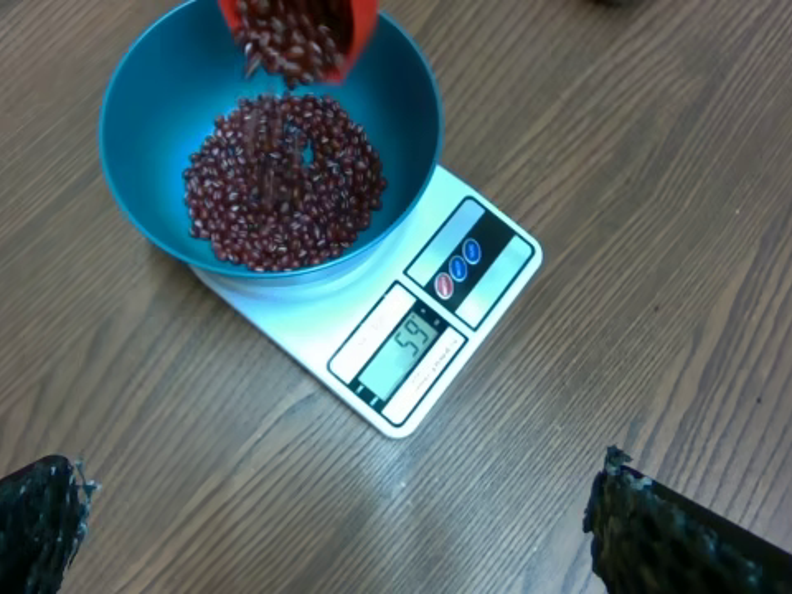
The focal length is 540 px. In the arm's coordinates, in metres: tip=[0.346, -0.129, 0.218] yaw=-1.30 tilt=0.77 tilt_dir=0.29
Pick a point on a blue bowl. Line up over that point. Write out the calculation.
Blue bowl: pixel (180, 84)
Going straight down, the gripper lands at: (347, 477)
Error right in the picture: about -0.095 m
Error up in the picture: about 0.210 m
Picture right, in the arm's axes = (cos(yaw), sin(yaw)) = (cos(-1.30), sin(-1.30)) = (0.267, -0.964)
Picture up, in the arm's axes = (-sin(yaw), cos(yaw)) = (0.964, 0.267)
Move = error right * picture right + error up * picture up = -0.095 * (0.267, -0.964) + 0.210 * (0.964, 0.267) = (0.177, 0.148) m
Goal = tip + move = (0.346, -0.129) + (0.177, 0.148) = (0.523, 0.019) m
Distance to move = sqrt(0.177^2 + 0.148^2) = 0.231 m
Lined up before the move (within 0.02 m)? 0.231 >= 0.02, so no
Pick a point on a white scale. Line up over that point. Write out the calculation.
White scale: pixel (381, 320)
Going straight down, the gripper lands at: (347, 477)
Error right in the picture: about 0.019 m
Error up in the picture: about 0.087 m
Picture right, in the arm's axes = (cos(yaw), sin(yaw)) = (cos(-1.30), sin(-1.30)) = (0.267, -0.964)
Picture up, in the arm's axes = (-sin(yaw), cos(yaw)) = (0.964, 0.267)
Move = error right * picture right + error up * picture up = 0.019 * (0.267, -0.964) + 0.087 * (0.964, 0.267) = (0.089, 0.005) m
Goal = tip + move = (0.346, -0.129) + (0.089, 0.005) = (0.435, -0.124) m
Distance to move = sqrt(0.089^2 + 0.005^2) = 0.089 m
Lined up before the move (within 0.02 m)? 0.089 >= 0.02, so no
